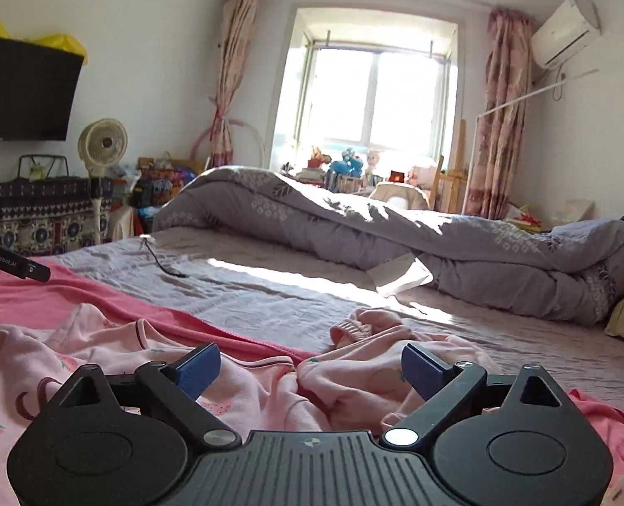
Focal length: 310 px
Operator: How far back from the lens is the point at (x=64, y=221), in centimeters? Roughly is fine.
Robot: about 120cm
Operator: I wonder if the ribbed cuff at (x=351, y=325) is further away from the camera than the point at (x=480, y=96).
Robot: no
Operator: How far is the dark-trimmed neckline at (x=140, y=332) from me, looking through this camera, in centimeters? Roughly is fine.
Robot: about 33cm
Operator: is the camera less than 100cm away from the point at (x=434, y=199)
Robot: no
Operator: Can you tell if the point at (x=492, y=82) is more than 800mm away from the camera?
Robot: yes
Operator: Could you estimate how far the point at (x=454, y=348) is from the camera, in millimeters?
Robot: about 290mm
